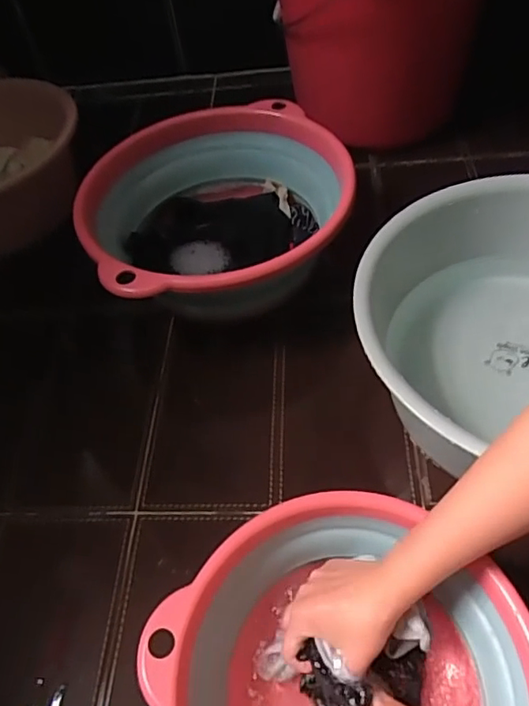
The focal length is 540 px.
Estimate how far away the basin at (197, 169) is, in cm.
73.1
